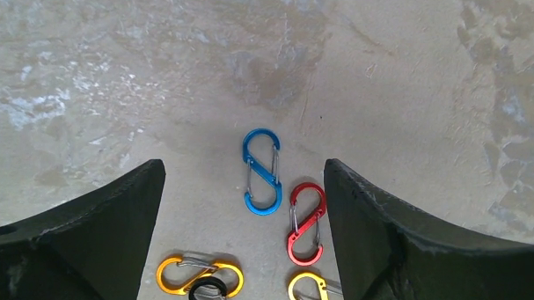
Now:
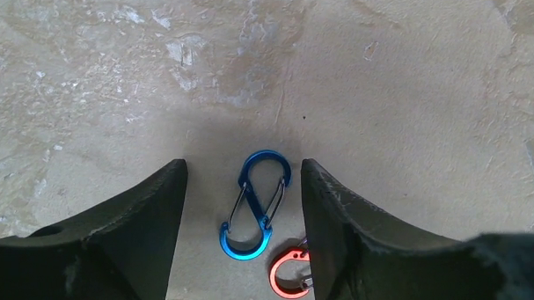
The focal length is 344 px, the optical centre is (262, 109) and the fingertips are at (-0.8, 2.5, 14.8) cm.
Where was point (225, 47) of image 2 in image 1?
[266, 62]
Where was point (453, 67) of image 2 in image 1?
[431, 85]
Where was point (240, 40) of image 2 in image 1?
[277, 58]
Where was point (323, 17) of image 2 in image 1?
[337, 44]
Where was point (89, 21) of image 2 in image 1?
[170, 39]
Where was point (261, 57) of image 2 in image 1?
[292, 71]
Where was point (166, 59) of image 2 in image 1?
[223, 69]
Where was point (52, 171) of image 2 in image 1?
[134, 148]
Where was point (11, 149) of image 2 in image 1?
[106, 130]
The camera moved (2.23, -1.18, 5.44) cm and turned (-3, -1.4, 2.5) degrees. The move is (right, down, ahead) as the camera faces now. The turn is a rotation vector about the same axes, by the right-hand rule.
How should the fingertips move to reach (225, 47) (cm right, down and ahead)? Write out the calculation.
Same point in image 1: (266, 62)
Lens distortion: small
Corrected for the turn = (266, 62) rotated by (3, 1.4, -2.5) degrees = (272, 43)
Shift in x = 272 - 225 = 47 px
Pixels from centre = 272 - 262 = 10 px
Depth = (focal length * move right - pixels from centre * move ahead) / shift = (344 * 2.23 - 10 * 5.44) / 47 = (767.12 - 54.4) / 47 = 712.72 / 47 = 15.2 cm
Right of the camera = (x - centre x) * depth / focal length = (225 - 262) * 15.2 / 344 = -1.6 cm
Down from the camera = (y - centre y) * depth / focal length = (47 - 109) * 15.2 / 344 = -2.7 cm
Offset = (right, down, depth) - fingertips = (-1.6, -2.7, 15.2) - (-0.8, 2.5, 14.8) = (-0.8, -5.2, 0.4) cm
Is that point where the fingertips would close? no
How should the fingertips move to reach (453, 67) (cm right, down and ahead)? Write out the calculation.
Same point in image 1: (431, 85)
Lens distortion: small
Corrected for the turn = (431, 85) rotated by (3, 1.4, -2.5) degrees = (441, 59)
Shift in x = 441 - 453 = -12 px
Pixels from centre = 441 - 262 = 179 px
Depth = (focal length * move right - pixels from centre * move ahead) / shift = (344 * 2.23 - 179 * 5.44) / (-12) = (767.12 - 973.76) / (-12) = -206.64 / (-12) = 17.2 cm
Right of the camera ~ 9.7 cm
Down from the camera ~ -2.1 cm
Offset = (right, down, depth) - fingertips = (9.7, -2.1, 17.2) - (-0.8, 2.5, 14.8) = (10.5, -4.6, 2.4) cm
Is that point where the fingertips would close? no
